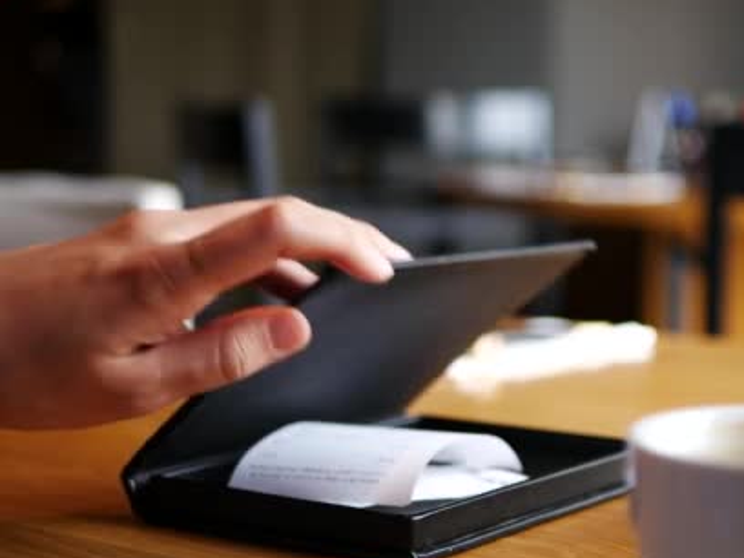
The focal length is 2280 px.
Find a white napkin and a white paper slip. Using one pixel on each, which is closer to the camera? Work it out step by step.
White napkin: at (549, 352), depth ≈ 134.7 cm
White paper slip: at (376, 465), depth ≈ 83.6 cm
Comparison: 83.6 < 134.7
Answer: white paper slip
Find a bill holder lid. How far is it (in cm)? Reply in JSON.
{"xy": [360, 351], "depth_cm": 91.2}
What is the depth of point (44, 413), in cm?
80.6
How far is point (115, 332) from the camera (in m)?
0.770
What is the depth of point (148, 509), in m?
0.855
